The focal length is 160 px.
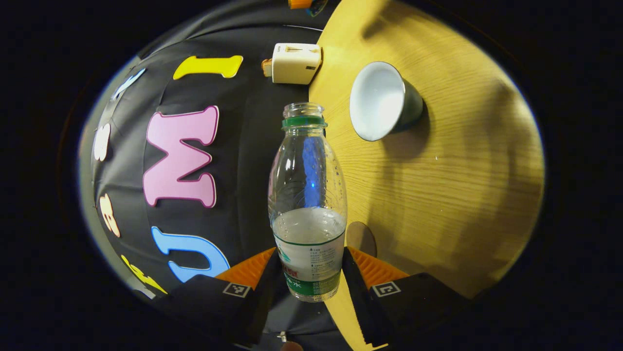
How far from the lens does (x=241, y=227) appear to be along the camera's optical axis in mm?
466

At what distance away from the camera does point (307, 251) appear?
0.310 feet

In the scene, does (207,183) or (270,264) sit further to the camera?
(207,183)

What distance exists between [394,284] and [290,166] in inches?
4.05

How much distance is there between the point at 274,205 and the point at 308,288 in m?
0.09

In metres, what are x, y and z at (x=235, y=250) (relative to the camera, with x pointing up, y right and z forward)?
(-0.288, -0.277, 0.450)

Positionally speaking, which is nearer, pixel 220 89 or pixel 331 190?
pixel 331 190

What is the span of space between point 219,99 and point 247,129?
184 millimetres

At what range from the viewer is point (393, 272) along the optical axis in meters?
0.08

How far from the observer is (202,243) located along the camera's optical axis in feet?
1.29

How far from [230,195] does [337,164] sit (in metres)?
0.45

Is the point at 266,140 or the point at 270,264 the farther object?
the point at 266,140

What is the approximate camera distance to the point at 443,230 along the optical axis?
0.08 m

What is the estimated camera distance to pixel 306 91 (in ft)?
1.82

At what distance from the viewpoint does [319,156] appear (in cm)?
9.7

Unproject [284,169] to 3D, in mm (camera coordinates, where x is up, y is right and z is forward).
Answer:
(6, -19, 96)

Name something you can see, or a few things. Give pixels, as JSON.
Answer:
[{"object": "water bottle", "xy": [307, 204]}, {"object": "teacup", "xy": [382, 100]}]

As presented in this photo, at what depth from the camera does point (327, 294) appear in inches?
4.35
